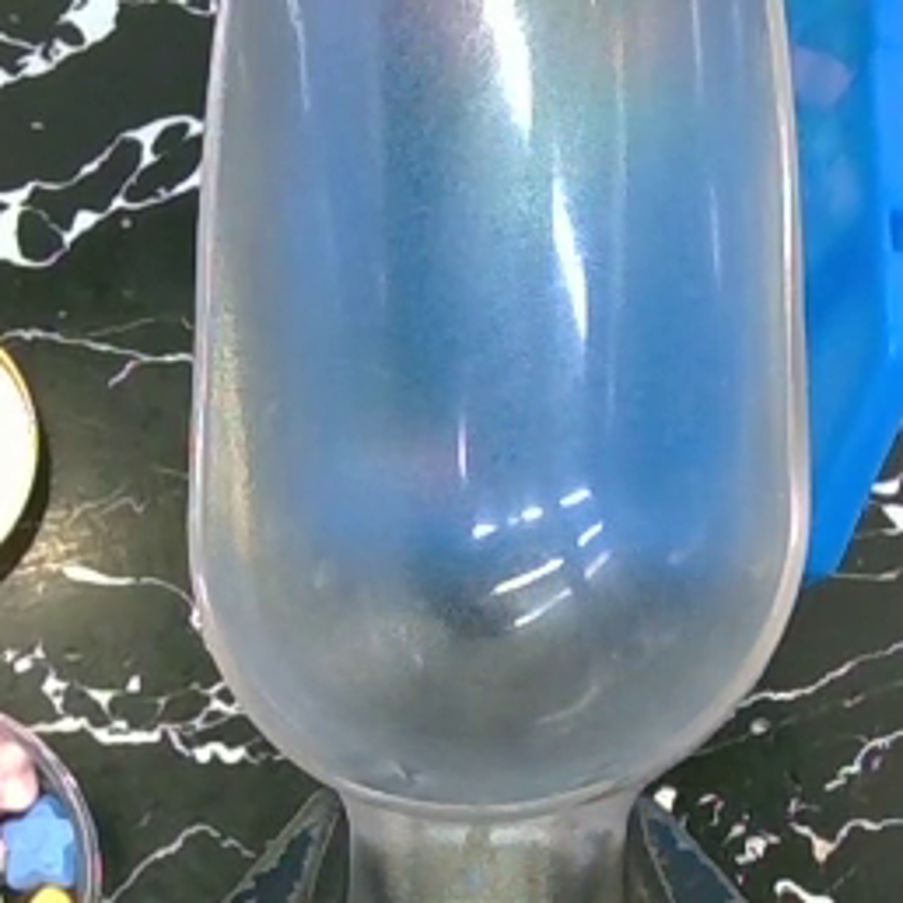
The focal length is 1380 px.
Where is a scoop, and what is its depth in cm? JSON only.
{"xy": [502, 418], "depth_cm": 12.4}
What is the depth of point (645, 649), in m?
0.126
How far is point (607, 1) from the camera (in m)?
0.126
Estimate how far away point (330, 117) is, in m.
0.126
